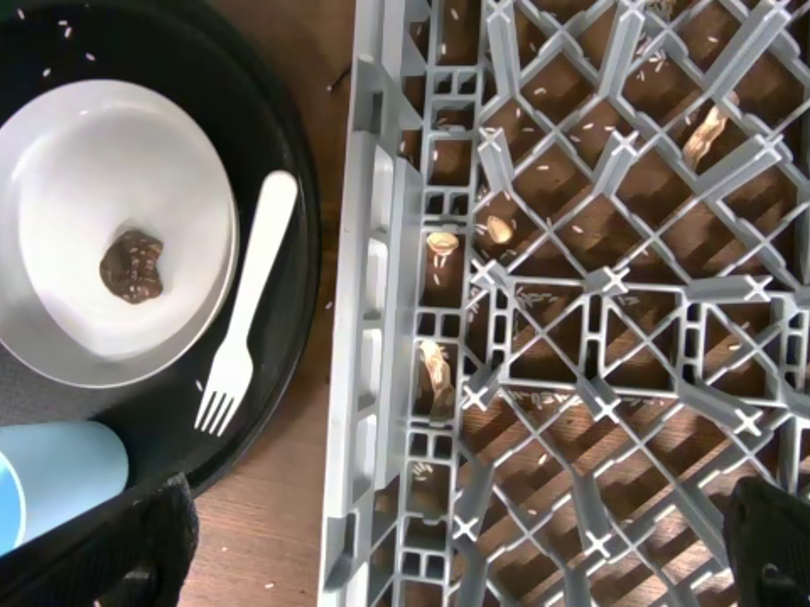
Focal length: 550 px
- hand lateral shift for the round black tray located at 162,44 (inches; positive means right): -7.4
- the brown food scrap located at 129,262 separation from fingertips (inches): 12.6
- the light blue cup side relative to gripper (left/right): left
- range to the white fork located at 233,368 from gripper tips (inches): 10.5
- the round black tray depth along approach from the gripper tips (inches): 12.2
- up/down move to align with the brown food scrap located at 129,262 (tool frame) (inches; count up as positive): -1.8
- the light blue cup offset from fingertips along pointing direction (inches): 5.3
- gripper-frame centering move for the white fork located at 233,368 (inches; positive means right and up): -5.2, -4.0
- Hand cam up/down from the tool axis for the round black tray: up
